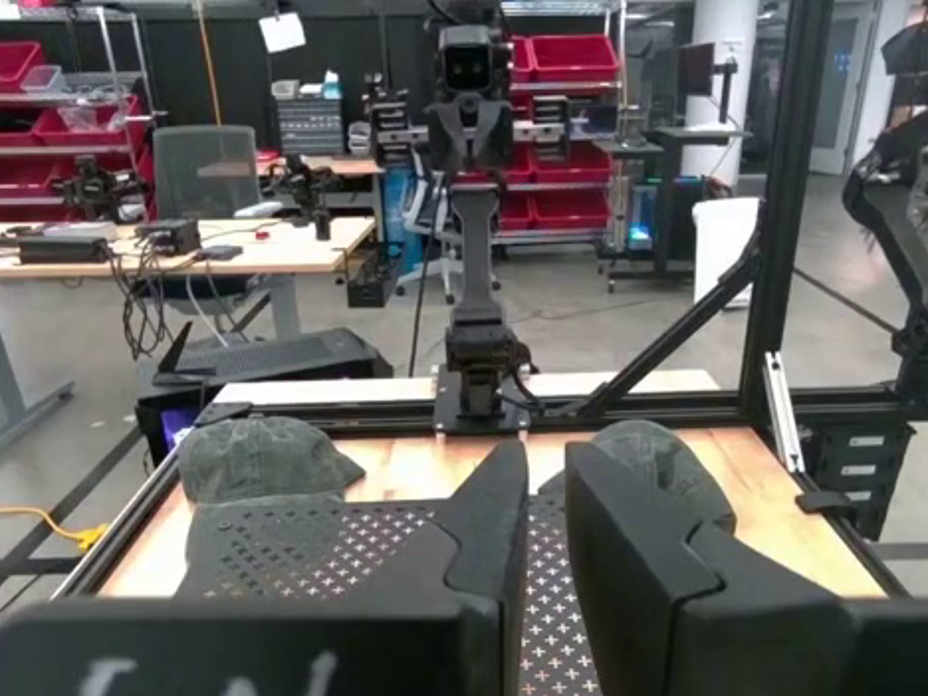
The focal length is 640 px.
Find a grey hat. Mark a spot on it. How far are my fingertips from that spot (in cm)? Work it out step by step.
Where the fingertips would meet: at (550, 475), depth ≈ 11.0 cm
Grey hat: at (647, 447), depth ≈ 67.2 cm
Forward = object depth - fingertip depth = 67.2 - 11.0 = 56.2 cm
Right of the fingertips ≈ 15.3 cm
Down from the fingertips ≈ 6.9 cm
Total distance = sqrt(forward^2 + right^2 + down^2) = sqrt(56.2^2 + 15.3^2 + 6.9^2) = 58.7 cm
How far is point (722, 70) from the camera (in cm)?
351.4
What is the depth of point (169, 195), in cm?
282.6
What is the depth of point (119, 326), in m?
3.704
